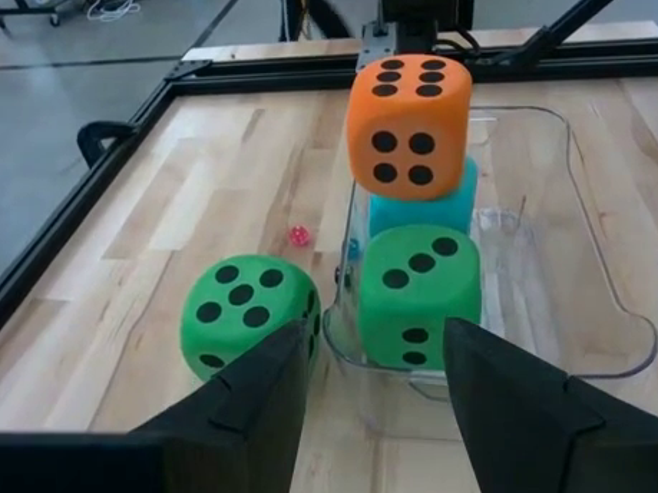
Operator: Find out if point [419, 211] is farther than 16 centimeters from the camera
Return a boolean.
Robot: True
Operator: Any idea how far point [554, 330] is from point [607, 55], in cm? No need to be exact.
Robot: 47 centimeters.
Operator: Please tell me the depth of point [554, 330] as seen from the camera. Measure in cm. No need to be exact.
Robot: 35 centimeters.
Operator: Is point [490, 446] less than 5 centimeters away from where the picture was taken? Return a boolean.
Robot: False
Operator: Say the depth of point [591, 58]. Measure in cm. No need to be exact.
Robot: 61 centimeters.
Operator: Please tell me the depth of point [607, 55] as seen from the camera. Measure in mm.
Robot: 621 millimeters.
